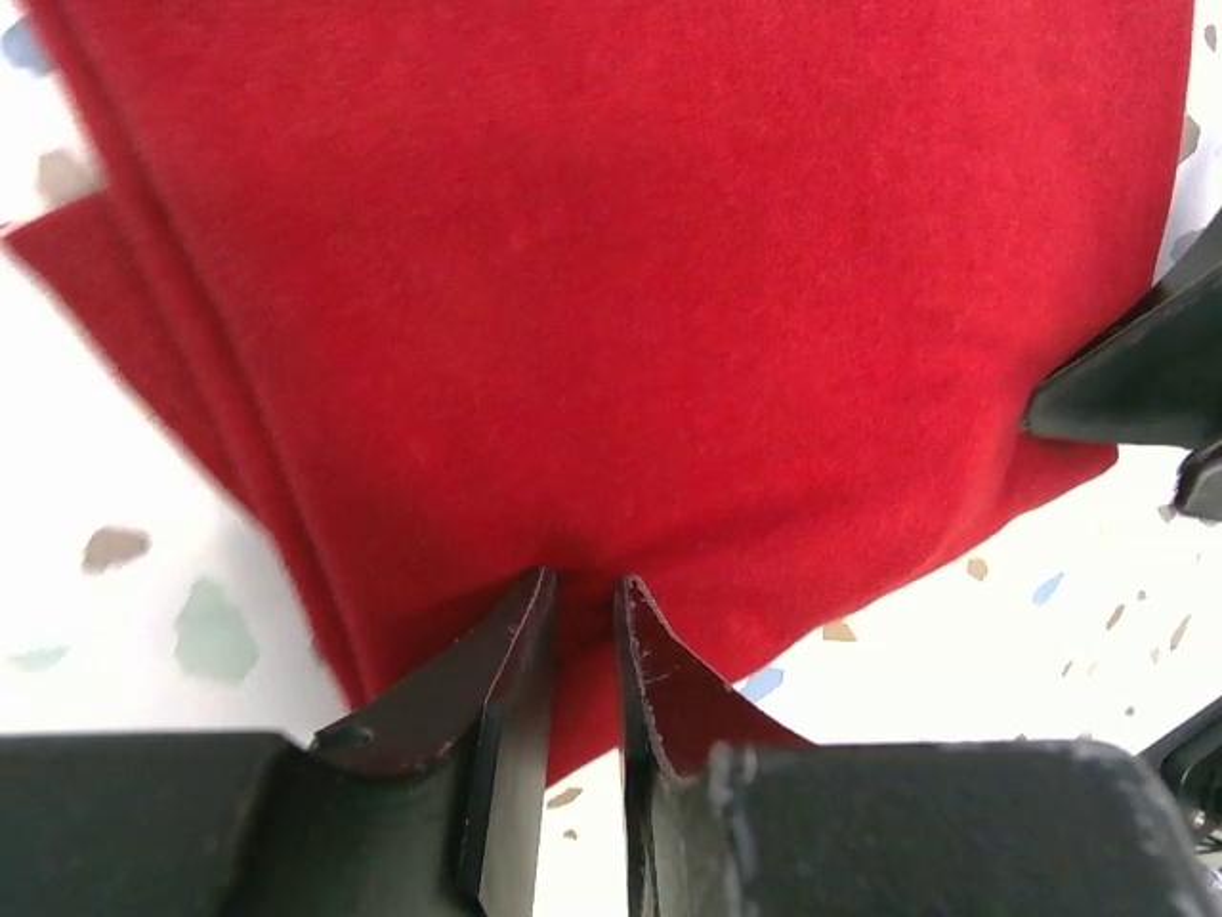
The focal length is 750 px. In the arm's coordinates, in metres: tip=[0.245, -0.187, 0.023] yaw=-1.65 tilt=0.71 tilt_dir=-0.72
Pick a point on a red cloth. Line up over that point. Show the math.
Red cloth: pixel (680, 295)
Going straight down, the gripper lands at: (569, 575)
Offset right in the picture ≈ 0.025 m
Offset up in the picture ≈ 0.056 m
Picture right, in the arm's axes = (cos(yaw), sin(yaw)) = (cos(-1.65), sin(-1.65)) = (-0.079, -0.997)
Picture up, in the arm's axes = (-sin(yaw), cos(yaw)) = (0.997, -0.079)
Move = offset right * picture right + offset up * picture up = 0.025 * (-0.079, -0.997) + 0.056 * (0.997, -0.079) = (0.054, -0.029) m
New position = tip + move = (0.245, -0.187) + (0.054, -0.029) = (0.299, -0.216) m
Distance to move = sqrt(0.054^2 + (-0.029)^2) = 0.061 m
Lined up to begin with (within 0.02 m)? 0.061 >= 0.02, so no
